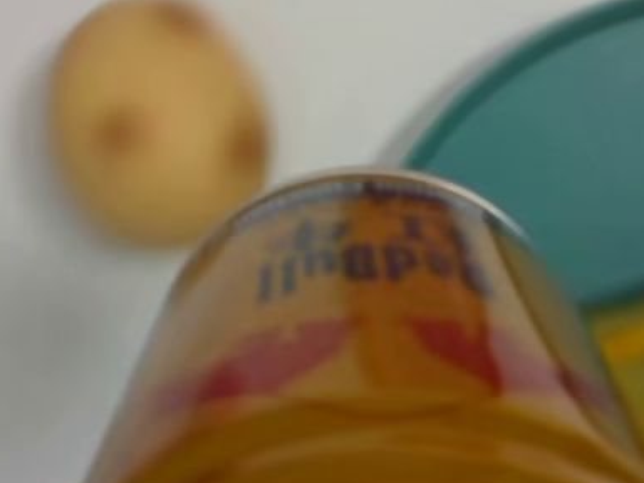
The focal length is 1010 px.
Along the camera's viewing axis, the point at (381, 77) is 28 cm out.
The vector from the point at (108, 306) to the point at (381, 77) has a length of 10 cm.
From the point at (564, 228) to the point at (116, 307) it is 12 cm.
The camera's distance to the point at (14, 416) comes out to 29 cm.
